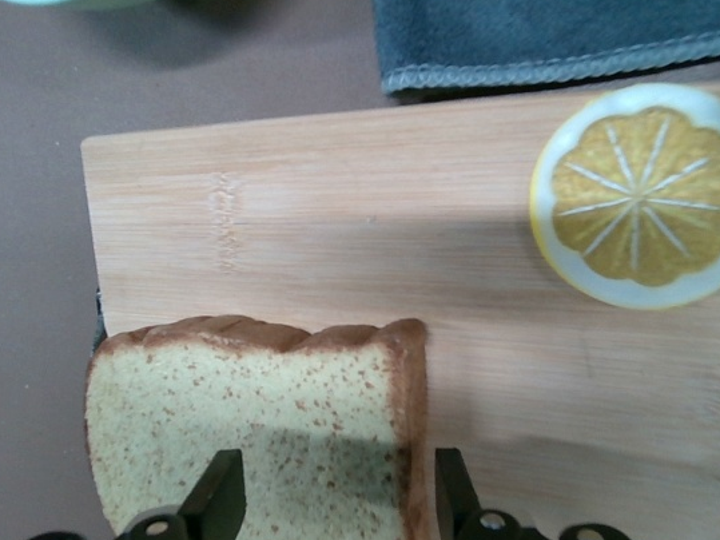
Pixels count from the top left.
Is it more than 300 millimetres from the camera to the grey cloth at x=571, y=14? No
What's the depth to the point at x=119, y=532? Around 217 millimetres
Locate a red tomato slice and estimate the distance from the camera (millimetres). I don't see a red tomato slice.
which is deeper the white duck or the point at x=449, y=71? I'd need a view that shows the white duck, and this one doesn't.
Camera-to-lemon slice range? Around 134 millimetres
